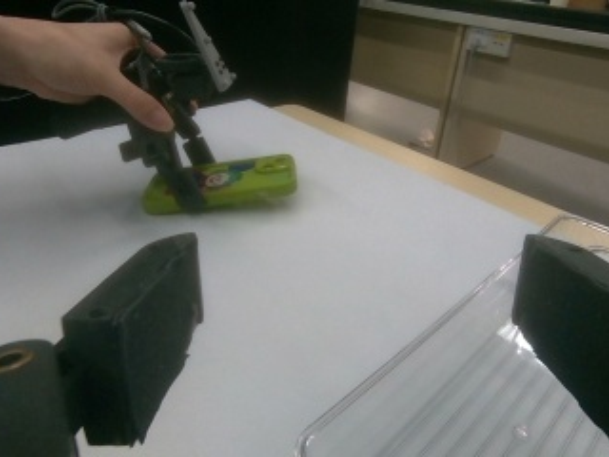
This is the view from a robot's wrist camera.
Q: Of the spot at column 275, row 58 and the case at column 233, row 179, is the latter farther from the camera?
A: No.
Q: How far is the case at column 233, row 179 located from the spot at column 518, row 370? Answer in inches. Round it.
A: 12
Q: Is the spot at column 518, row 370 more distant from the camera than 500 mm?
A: No.
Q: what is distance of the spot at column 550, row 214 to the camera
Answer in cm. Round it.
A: 46
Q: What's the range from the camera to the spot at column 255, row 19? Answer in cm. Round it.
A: 142
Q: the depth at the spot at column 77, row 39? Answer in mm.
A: 320
